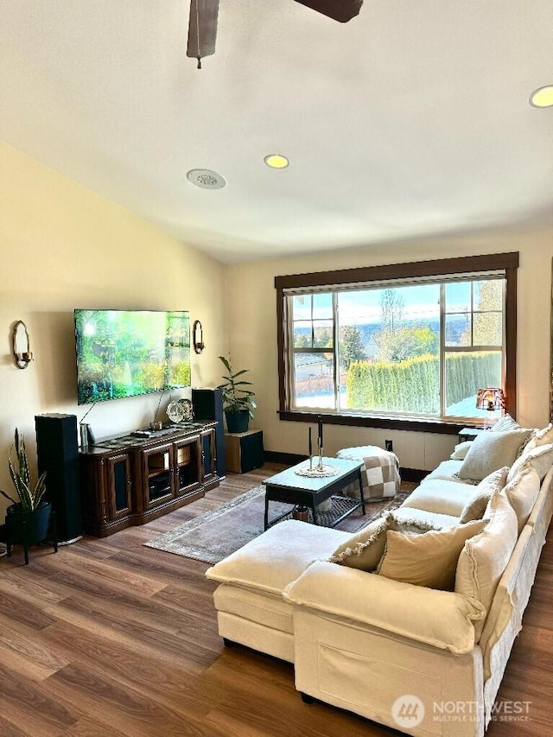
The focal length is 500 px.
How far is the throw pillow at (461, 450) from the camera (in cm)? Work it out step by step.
Endpoints: (450, 459), (473, 441)
True span ~ 24.6 cm
Apparent span = sqrt((473 - 450)**2 + (459 - 441)**2) = 29 px
Distance from the camera = focal length * true span / apparent span = 500 * 24.6 / 29 = 424.1 cm
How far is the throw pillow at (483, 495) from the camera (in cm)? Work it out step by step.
Endpoints: (503, 467), (465, 523)
True span ~ 28.9 cm
Apparent span = sqrt((503 - 465)**2 + (523 - 467)**2) = 68 px
Distance from the camera = focal length * true span / apparent span = 500 * 28.9 / 68 = 212.5 cm
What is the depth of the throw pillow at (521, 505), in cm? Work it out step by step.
Endpoints: (531, 468), (519, 534)
True span ~ 30.3 cm
Apparent span = sqrt((531 - 519)**2 + (534 - 468)**2) = 67 px
Distance from the camera = focal length * true span / apparent span = 500 * 30.3 / 67 = 226.1 cm
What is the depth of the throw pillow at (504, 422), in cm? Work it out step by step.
Endpoints: (489, 430), (516, 422)
True span ~ 22.6 cm
Apparent span = sqrt((516 - 489)**2 + (430 - 422)**2) = 28 px
Distance from the camera = focal length * true span / apparent span = 500 * 22.6 / 28 = 403.6 cm
